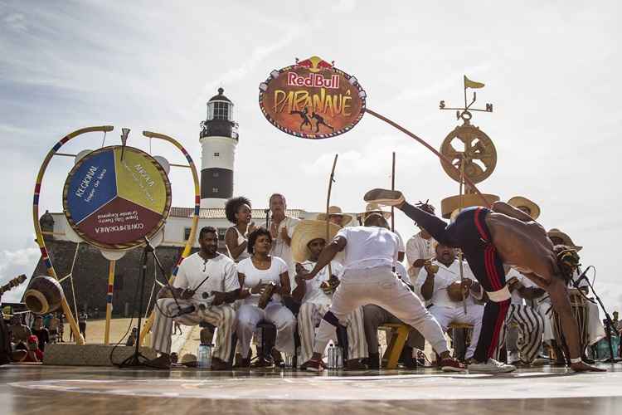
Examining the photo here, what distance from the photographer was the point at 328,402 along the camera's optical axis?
6.28 ft

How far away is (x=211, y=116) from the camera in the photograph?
175 ft

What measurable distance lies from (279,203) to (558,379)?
497 centimetres

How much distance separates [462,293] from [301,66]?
11.6 ft

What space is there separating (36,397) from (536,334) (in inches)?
245

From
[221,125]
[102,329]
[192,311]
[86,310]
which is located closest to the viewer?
[192,311]

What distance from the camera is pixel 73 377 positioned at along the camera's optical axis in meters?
3.99

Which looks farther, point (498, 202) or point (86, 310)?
point (86, 310)

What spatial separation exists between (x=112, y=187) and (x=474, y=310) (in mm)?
4269

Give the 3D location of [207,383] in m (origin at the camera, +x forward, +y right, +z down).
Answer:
(3.35, -0.50, 0.85)

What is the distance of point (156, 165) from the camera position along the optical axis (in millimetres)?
7879

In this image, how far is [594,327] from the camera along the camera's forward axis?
7180mm

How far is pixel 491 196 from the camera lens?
8117mm

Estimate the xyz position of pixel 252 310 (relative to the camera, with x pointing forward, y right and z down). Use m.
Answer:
(7.11, -0.60, 1.05)

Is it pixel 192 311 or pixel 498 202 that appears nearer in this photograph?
pixel 498 202

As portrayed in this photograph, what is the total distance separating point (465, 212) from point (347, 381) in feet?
6.98

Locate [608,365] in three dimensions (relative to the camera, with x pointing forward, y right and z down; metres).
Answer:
(6.57, 2.83, 1.50)

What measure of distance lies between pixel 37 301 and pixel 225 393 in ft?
18.0

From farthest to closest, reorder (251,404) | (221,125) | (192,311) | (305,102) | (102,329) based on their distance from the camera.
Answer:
(221,125), (102,329), (305,102), (192,311), (251,404)

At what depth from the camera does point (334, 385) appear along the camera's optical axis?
9.91ft

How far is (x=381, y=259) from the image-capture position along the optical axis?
5941 millimetres

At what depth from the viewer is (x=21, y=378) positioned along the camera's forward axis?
367 cm
